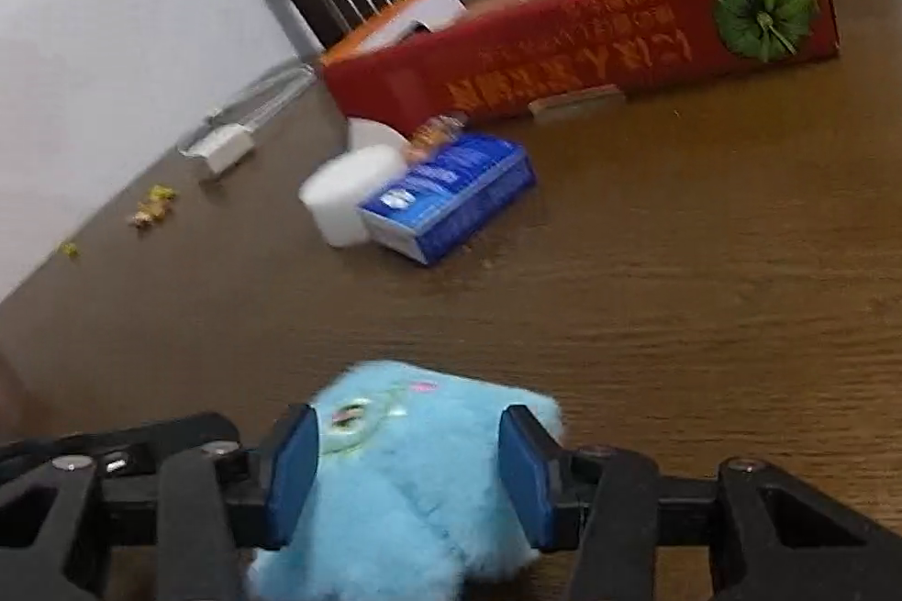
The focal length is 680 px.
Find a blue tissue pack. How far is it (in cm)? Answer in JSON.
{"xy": [443, 199], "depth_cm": 31.0}
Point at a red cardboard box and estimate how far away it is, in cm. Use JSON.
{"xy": [637, 34], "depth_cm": 34.4}
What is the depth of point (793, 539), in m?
0.074
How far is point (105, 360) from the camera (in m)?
0.401
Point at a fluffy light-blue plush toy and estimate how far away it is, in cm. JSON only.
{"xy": [407, 514], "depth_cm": 12.7}
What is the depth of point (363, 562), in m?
0.117
